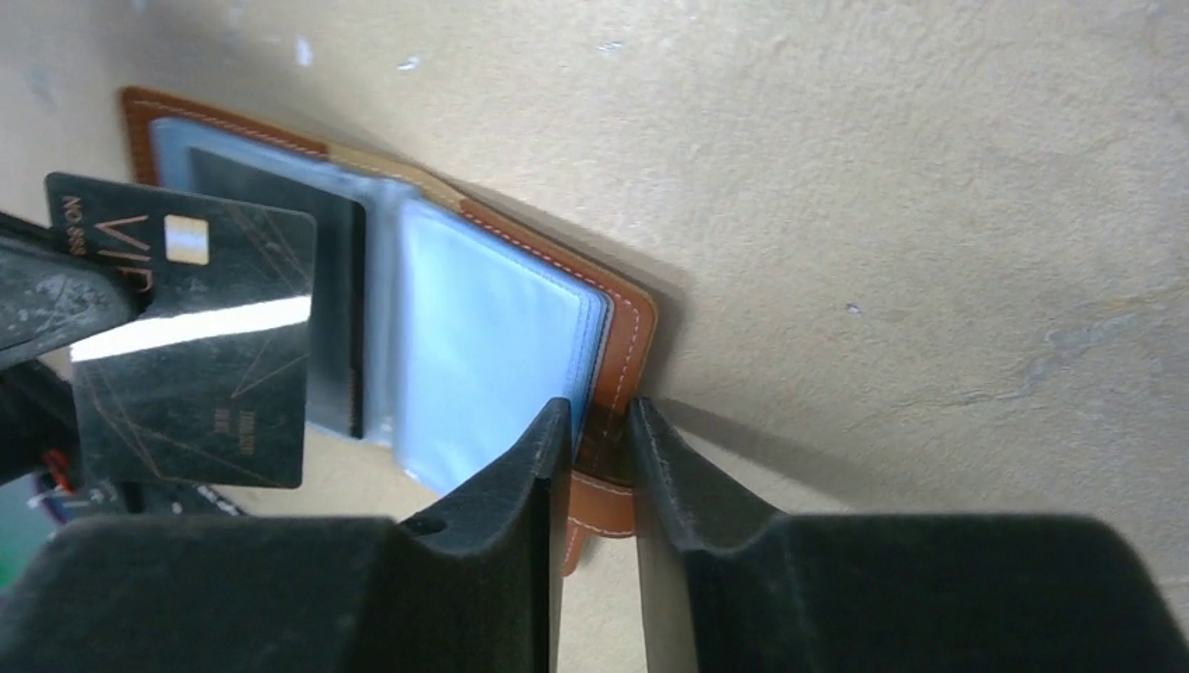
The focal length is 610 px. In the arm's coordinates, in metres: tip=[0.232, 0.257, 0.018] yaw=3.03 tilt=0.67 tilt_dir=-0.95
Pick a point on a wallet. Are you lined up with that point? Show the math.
Wallet: at (464, 272)
Spot straight below the gripper: (599, 408)
Error right in the picture ≈ -0.037 m
Error up in the picture ≈ 0.029 m
Picture right, in the arm's axes = (cos(yaw), sin(yaw)) = (cos(3.03), sin(3.03)) = (-0.994, 0.111)
Picture up, in the arm's axes = (-sin(yaw), cos(yaw)) = (-0.111, -0.994)
Move = error right × picture right + error up × picture up = -0.037 × (-0.994, 0.111) + 0.029 × (-0.111, -0.994) = (0.034, -0.033) m
Target = tip + move = (0.232, 0.257) + (0.034, -0.033) = (0.266, 0.224) m
Distance to move = √(0.034² + (-0.033)²) = 0.047 m
Lined up (within 0.02 m)? 0.047 ≥ 0.02, so no
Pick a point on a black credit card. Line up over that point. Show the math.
Black credit card: at (191, 375)
Spot straight below the gripper: (599, 408)
Error right in the picture ≈ -0.099 m
Error up in the picture ≈ 0.004 m
Picture right, in the arm's axes = (cos(yaw), sin(yaw)) = (cos(3.03), sin(3.03)) = (-0.994, 0.111)
Picture up, in the arm's axes = (-sin(yaw), cos(yaw)) = (-0.111, -0.994)
Move = error right × picture right + error up × picture up = -0.099 × (-0.994, 0.111) + 0.004 × (-0.111, -0.994) = (0.098, -0.015) m
Target = tip + move = (0.232, 0.257) + (0.098, -0.015) = (0.330, 0.242) m
Distance to move = √(0.098² + (-0.015)²) = 0.099 m
Lined up to begin with (within 0.02 m)? 0.099 ≥ 0.02, so no
